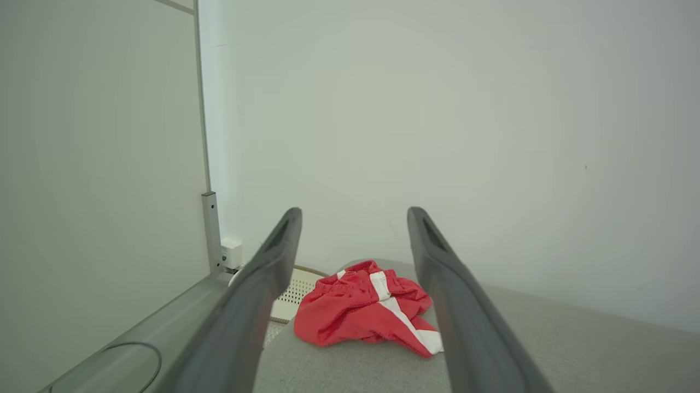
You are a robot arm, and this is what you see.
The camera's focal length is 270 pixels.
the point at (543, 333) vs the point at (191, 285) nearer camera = The point at (543, 333).
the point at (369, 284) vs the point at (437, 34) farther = The point at (437, 34).
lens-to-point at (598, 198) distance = 51 cm.
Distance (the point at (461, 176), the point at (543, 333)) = 34 cm.
